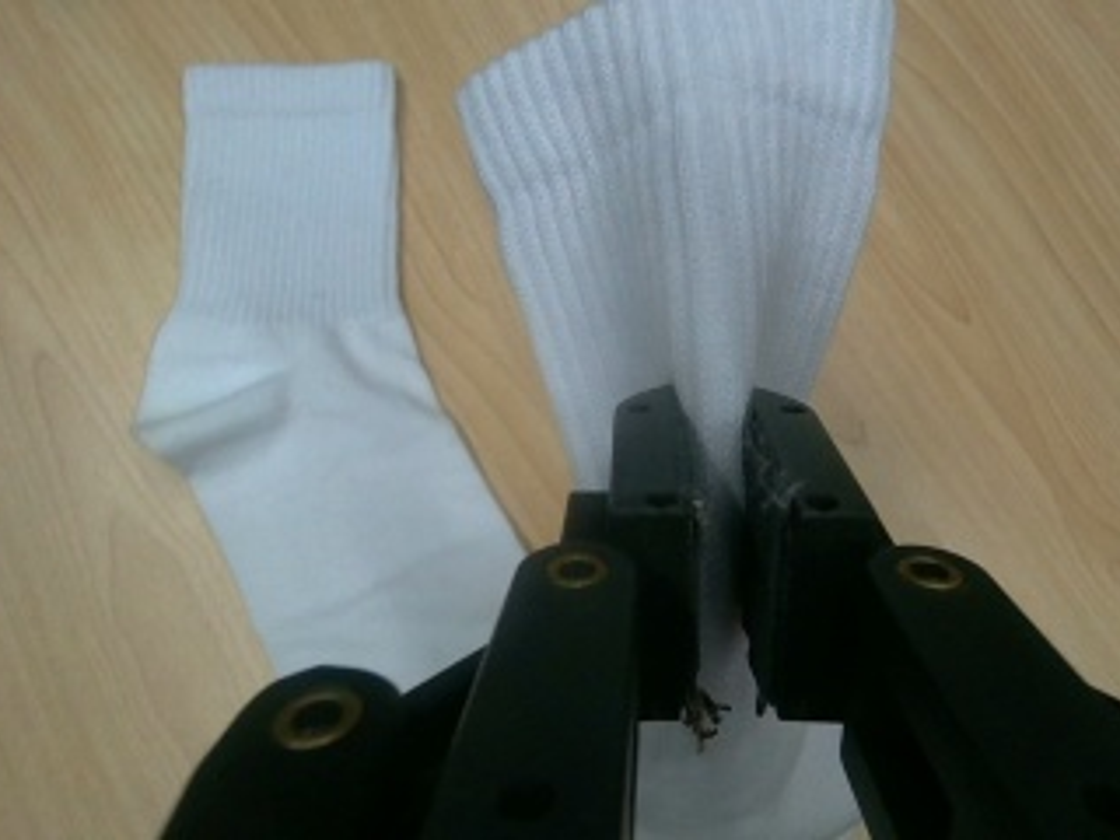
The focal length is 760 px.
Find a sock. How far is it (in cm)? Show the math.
Position in the image: (292, 411)
Edge pixels: (138, 422), (415, 347)
Size in the image = √((415 − 138)² + (422 − 347)²) = 287 px
Real size ≈ 8.7 cm
Depth = focal length × real size ÷ size in the image = 760 × 8.7 ÷ 287 = 23.0 cm
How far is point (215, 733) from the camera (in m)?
0.223
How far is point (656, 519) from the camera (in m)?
0.078
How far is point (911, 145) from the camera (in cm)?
30.1
